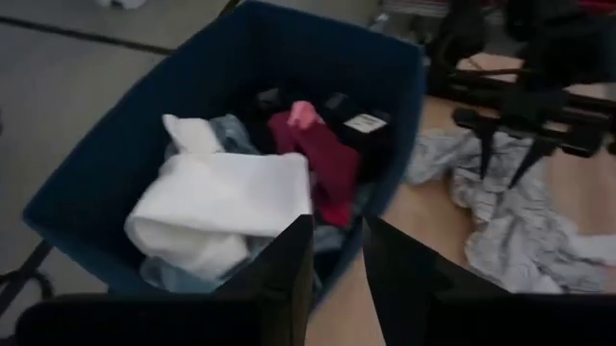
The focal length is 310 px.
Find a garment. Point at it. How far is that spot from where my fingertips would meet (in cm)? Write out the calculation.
Where the fingertips would meet: pixel (339, 230), depth ≈ 11.0 cm
Garment: pixel (529, 253), depth ≈ 45.4 cm
Forward = object depth - fingertip depth = 45.4 - 11.0 = 34.4 cm
Right of the fingertips ≈ 31.3 cm
Down from the fingertips ≈ 9.5 cm
Distance = sqrt(forward^2 + right^2 + down^2) = sqrt(34.4^2 + 31.3^2 + 9.5^2) = 47.5 cm
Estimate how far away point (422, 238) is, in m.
0.52
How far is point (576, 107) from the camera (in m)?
0.64
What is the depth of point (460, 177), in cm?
53.0
